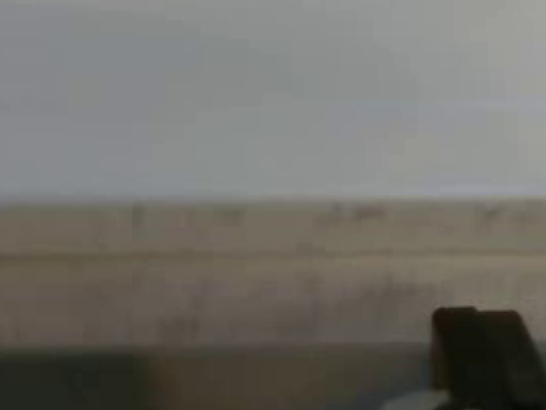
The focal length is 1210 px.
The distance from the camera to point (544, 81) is 23 cm.
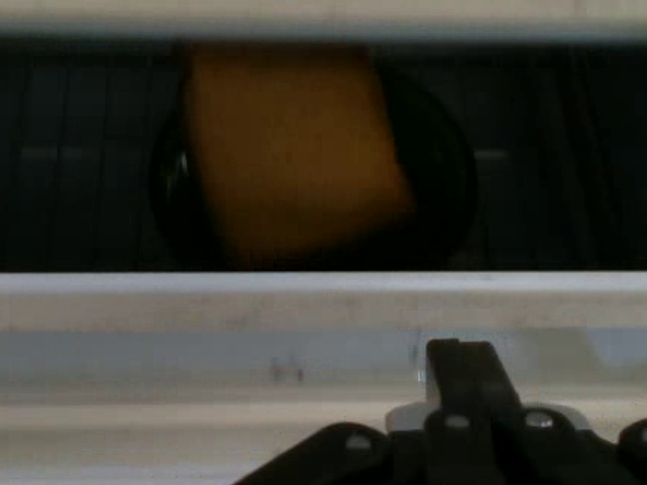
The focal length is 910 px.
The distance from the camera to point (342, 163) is 44 cm.
